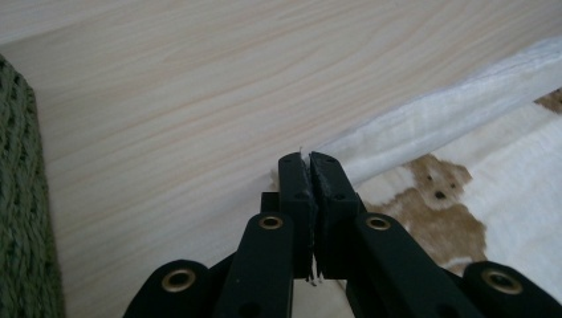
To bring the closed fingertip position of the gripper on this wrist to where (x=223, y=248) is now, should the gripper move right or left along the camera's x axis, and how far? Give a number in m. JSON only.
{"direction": "left", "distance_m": 0.038}

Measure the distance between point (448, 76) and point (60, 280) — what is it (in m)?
0.258

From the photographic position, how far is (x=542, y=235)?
14.1cm

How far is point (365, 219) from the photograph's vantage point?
0.074 meters

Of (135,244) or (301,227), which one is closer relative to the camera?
(301,227)

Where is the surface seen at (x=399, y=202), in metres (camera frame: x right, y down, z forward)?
(0.063, 0.023, 0.150)

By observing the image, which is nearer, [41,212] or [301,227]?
[301,227]

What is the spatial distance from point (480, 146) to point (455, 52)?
88 mm

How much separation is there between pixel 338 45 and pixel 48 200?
212 mm

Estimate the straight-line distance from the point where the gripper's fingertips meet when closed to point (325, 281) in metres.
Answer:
0.050

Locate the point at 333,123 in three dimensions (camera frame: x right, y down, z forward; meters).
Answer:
(0.033, -0.021, 0.179)

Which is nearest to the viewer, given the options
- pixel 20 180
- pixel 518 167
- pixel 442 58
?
pixel 20 180

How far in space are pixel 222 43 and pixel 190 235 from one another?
0.495ft

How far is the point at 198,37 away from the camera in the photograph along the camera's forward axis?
22.6 cm

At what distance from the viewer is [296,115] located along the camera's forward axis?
18.2 centimetres

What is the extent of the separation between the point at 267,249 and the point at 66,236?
0.132 meters

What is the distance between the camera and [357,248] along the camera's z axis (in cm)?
7.0

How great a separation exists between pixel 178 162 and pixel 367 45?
0.536 ft

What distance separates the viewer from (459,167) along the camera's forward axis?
0.529 feet

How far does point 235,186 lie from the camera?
0.512ft

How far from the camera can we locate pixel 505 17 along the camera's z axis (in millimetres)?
239

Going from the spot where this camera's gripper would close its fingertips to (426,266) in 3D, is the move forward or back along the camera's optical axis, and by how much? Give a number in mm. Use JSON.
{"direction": "back", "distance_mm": 56}

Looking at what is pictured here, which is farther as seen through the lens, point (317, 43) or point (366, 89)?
point (317, 43)

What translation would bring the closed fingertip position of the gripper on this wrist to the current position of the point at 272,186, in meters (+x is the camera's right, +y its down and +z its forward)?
(-0.015, 0.008, 0.043)

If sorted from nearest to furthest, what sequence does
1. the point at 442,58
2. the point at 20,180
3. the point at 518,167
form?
the point at 20,180 → the point at 518,167 → the point at 442,58

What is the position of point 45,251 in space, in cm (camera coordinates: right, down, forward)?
(-10.6, 4.2, 12.9)

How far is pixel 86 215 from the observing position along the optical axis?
14.8 centimetres
